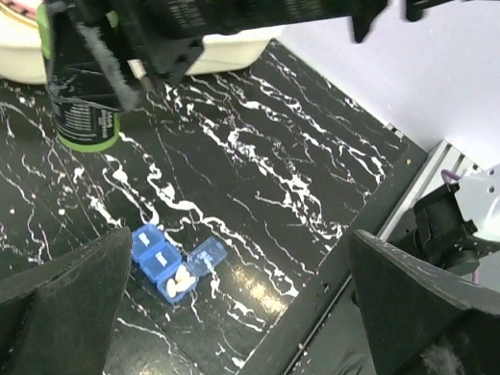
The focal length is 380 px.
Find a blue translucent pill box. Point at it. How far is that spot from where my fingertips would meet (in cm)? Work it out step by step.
Where the fingertips would meet: pixel (238, 237), depth ≈ 14.9 cm
Blue translucent pill box: pixel (158, 258), depth ≈ 39.5 cm
Ahead = object depth - fingertip depth = 39.5 - 14.9 = 24.6 cm
Right of the fingertips ≈ -8.8 cm
Down from the fingertips ≈ 5.4 cm
Total distance = √(ahead² + right² + down²) = √(24.6² + (-8.8)² + 5.4²) = 26.7 cm
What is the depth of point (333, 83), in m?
0.696
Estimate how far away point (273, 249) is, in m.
0.467
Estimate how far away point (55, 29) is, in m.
0.201
